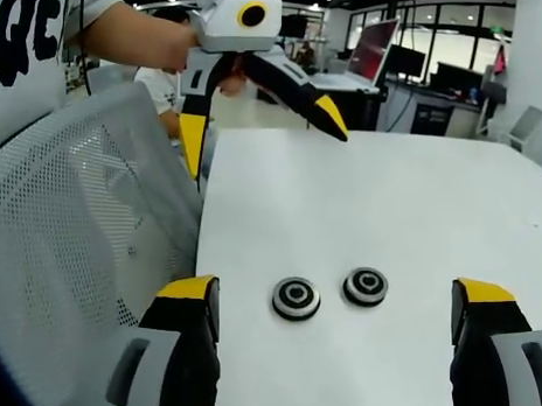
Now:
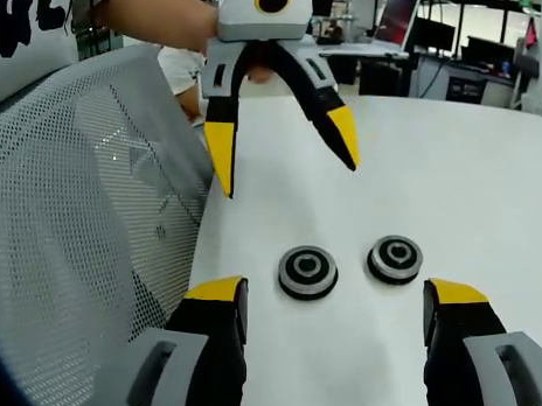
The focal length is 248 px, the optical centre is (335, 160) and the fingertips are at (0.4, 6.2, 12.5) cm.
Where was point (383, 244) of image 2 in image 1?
[356, 274]
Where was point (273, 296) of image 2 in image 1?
[268, 317]
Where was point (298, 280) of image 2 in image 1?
[289, 304]
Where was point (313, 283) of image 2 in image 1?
[301, 307]
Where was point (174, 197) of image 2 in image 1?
[151, 217]
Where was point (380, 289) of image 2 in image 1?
[354, 311]
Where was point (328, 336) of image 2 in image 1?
[316, 349]
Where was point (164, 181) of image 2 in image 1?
[142, 201]
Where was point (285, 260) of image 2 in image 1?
[278, 289]
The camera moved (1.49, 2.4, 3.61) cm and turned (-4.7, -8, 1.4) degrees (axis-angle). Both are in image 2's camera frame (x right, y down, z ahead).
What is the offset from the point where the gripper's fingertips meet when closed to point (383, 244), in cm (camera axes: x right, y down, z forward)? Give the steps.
Same point in image 1: (356, 274)
Lens distortion: too large to triangulate
Estimated depth ≈ 19.0 cm
Right of the camera ≈ 3.9 cm
Down from the camera ≈ 6.8 cm
From the fingertips = (right, down, depth) - fingertips = (3.9, 6.8, 19.0) - (0.4, 6.2, 12.5) = (3.5, 0.6, 6.5) cm
If I closed now, would that point be between the fingertips? no
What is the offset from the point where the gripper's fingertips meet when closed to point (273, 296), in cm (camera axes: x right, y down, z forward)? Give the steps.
Same point in image 1: (268, 317)
Lens distortion: too large to triangulate
Estimated depth ≈ 15.8 cm
Right of the camera ≈ -4.5 cm
Down from the camera ≈ 10.0 cm
From the fingertips = (right, down, depth) - fingertips = (-4.5, 10.0, 15.8) - (0.4, 6.2, 12.5) = (-4.9, 3.8, 3.3) cm
If I closed now, would that point be between the fingertips? no
